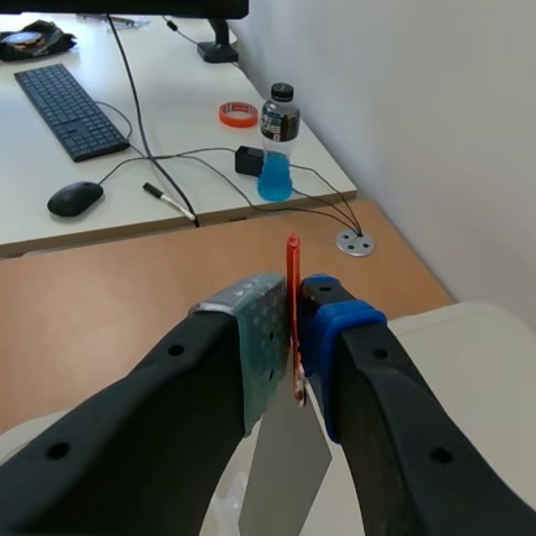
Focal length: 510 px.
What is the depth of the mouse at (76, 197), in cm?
94.0
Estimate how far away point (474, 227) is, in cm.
82.4
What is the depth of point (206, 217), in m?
0.954
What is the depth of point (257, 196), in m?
1.010
